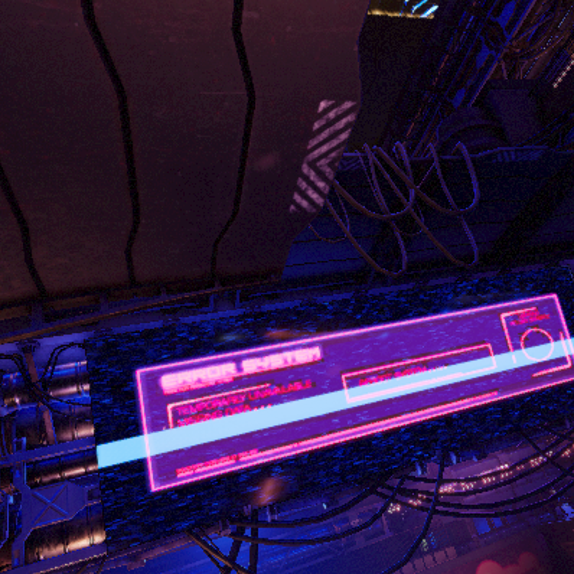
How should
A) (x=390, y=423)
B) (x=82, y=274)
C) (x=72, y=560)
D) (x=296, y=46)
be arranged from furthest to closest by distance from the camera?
(x=390, y=423) → (x=72, y=560) → (x=82, y=274) → (x=296, y=46)

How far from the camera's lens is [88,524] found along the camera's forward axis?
10.1m

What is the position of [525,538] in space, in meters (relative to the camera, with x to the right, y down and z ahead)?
(17.25, 18.13, 32.77)

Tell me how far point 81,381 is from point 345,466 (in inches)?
257

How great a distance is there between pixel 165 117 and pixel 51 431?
10.2 m

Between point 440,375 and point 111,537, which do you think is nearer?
point 111,537

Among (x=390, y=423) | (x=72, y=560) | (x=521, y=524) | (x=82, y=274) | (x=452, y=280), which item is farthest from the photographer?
(x=521, y=524)

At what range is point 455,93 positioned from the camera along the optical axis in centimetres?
4465

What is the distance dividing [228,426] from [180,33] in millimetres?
9063

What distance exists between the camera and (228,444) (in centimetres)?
1048

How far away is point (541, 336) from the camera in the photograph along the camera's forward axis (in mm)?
13396

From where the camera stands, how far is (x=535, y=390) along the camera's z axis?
1290cm

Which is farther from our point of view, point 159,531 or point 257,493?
point 257,493

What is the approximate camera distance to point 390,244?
11883 millimetres

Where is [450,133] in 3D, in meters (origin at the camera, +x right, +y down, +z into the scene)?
(7.78, -7.27, 21.44)

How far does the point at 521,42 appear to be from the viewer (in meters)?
37.4

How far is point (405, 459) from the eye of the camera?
1145cm

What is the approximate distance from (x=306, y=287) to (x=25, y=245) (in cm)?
833

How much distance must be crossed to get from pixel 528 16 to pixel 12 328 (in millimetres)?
42509

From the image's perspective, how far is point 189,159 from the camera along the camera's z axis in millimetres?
3741

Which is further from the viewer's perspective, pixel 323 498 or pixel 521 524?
pixel 521 524

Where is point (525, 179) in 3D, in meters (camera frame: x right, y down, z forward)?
(5.82, -2.61, 10.96)

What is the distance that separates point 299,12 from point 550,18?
43304 mm
